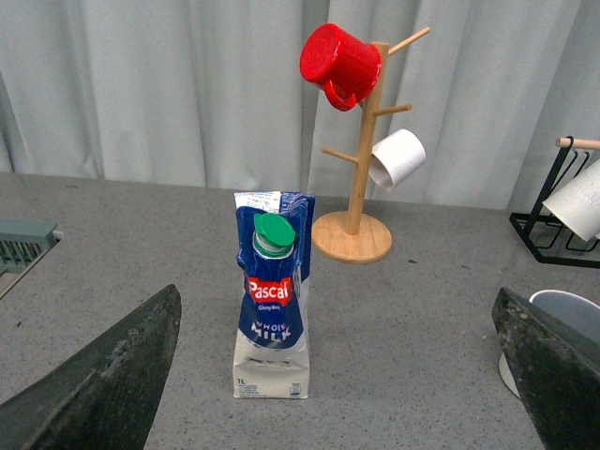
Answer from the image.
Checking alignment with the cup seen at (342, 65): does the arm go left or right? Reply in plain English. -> To line up with the cup seen at (342, 65), the gripper must shift right.
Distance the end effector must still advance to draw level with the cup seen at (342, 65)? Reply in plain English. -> In the gripper's forward direction, the gap from the tips to the cup seen at (342, 65) measures 35.9 cm.
